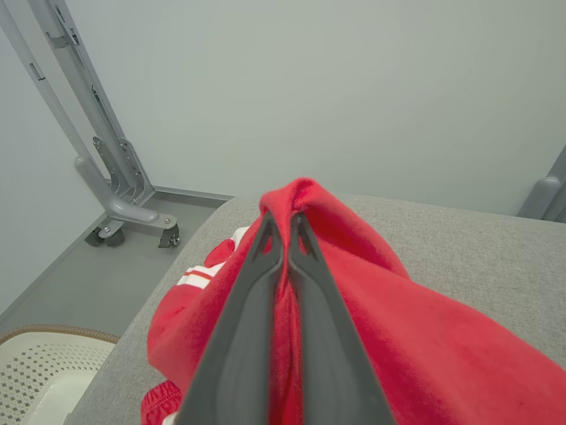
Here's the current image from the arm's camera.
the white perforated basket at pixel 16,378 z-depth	495 mm
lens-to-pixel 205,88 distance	604 mm
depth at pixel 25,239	597 mm
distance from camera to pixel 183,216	871 mm
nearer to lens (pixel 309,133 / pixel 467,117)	pixel 467,117
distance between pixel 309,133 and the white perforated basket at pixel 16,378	731 mm
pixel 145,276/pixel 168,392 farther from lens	pixel 145,276
